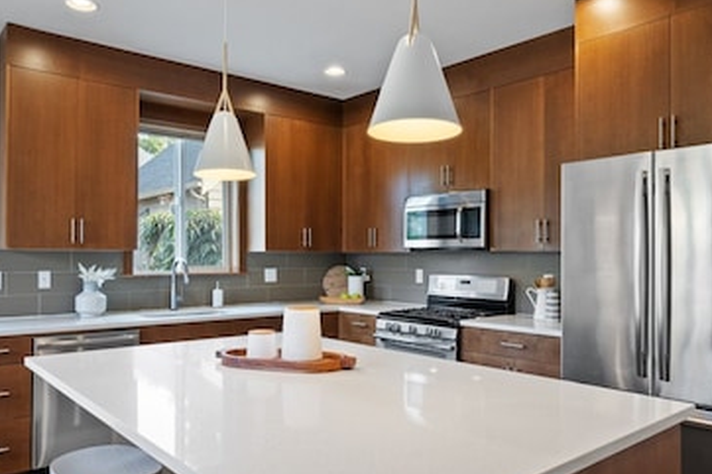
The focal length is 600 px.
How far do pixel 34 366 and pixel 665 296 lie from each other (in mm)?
2469

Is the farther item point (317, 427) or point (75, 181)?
point (75, 181)

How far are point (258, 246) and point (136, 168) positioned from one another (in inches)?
44.1

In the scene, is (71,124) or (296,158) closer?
(71,124)

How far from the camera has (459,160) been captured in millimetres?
4154

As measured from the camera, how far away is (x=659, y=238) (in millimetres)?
2534

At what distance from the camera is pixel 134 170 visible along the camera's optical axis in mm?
3908

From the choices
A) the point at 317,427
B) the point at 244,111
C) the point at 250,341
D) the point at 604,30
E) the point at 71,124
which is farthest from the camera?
the point at 244,111

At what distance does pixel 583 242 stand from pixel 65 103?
305cm

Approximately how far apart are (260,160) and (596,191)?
105 inches

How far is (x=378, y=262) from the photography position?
5.14m

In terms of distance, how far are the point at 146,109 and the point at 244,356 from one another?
9.29 ft

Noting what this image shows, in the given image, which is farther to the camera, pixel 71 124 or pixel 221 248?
pixel 221 248

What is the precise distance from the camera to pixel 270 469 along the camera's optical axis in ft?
3.65

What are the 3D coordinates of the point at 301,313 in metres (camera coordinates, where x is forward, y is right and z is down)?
(2.04, -0.19, 0.26)

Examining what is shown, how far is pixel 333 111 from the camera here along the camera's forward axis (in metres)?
5.04

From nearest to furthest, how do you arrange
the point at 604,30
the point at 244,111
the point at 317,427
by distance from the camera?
1. the point at 317,427
2. the point at 604,30
3. the point at 244,111

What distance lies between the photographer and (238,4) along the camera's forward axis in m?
3.17

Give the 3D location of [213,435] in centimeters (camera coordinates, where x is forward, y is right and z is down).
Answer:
(131, -32, 44)

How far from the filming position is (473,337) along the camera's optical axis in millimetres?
3564

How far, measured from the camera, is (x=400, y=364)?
2136 millimetres

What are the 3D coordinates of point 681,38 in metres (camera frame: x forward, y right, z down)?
(2.71, 1.44, -0.88)

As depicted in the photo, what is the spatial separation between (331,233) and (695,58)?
2.97 metres
